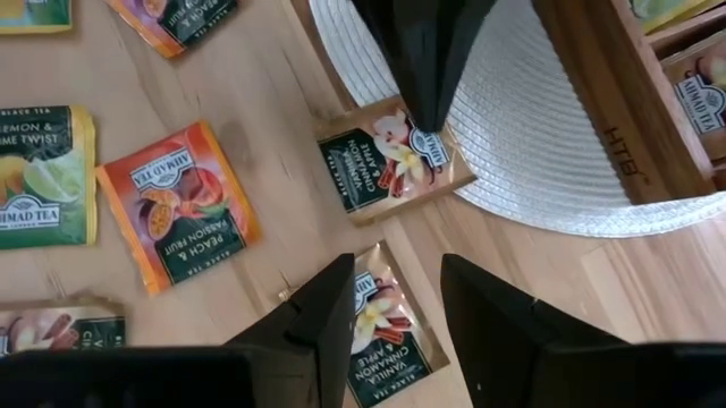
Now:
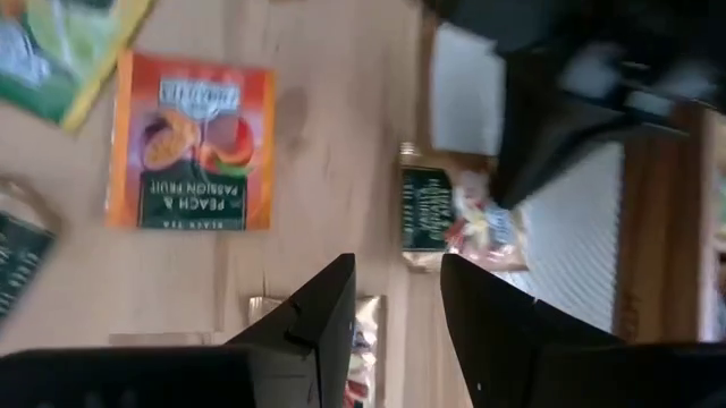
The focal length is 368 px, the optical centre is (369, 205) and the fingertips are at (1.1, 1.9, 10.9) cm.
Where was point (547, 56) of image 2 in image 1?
out of view
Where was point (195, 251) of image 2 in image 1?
[221, 280]
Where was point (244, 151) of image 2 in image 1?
[215, 190]
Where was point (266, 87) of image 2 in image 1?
[205, 134]
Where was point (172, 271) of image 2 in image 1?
[214, 302]
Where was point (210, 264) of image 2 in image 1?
[237, 283]
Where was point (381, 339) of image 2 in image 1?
[399, 278]
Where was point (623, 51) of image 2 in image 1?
out of view
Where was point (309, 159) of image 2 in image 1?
[266, 169]
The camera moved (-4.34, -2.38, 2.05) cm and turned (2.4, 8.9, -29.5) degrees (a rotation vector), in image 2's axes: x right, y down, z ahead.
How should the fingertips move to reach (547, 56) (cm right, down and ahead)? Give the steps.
In image 1: out of view, so can't triangulate
Estimated depth: about 13.9 cm
Right of the camera = (x - centre x) * depth / focal length = (547 - 369) * 13.9 / 368 = 6.7 cm
Down from the camera = (y - centre y) * depth / focal length = (56 - 205) * 13.9 / 368 = -5.6 cm
Offset = (right, down, depth) - fingertips = (6.7, -5.6, 13.9) - (1.1, 1.9, 10.9) = (5.6, -7.5, 3.0) cm
Would the fingertips close on that exact spot? no
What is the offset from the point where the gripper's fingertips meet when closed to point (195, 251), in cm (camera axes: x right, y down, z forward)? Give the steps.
In image 1: (221, 280)
Lens distortion: small
Without the rotation = (221, 280) rotated by (-2.4, -8.9, 29.5) degrees = (127, 197)
Parallax in x = 127 - 195 = -68 px
Pixels from centre = 127 - 369 = -242 px
Depth = (focal length * move right - pixels from centre * move ahead) / parallax = (368 * (-4.34) - (-242) * 2.05) / (-68) = (-1597.12 - (-496.1)) / (-68) = -1101.02 / (-68) = 16.2 cm
Right of the camera = (x - centre x) * depth / focal length = (195 - 369) * 16.2 / 368 = -7.7 cm
Down from the camera = (y - centre y) * depth / focal length = (251 - 205) * 16.2 / 368 = 2.0 cm
Offset = (right, down, depth) - fingertips = (-7.7, 2.0, 16.2) - (1.1, 1.9, 10.9) = (-8.8, 0.1, 5.3) cm
Would the fingertips close on that exact spot? no
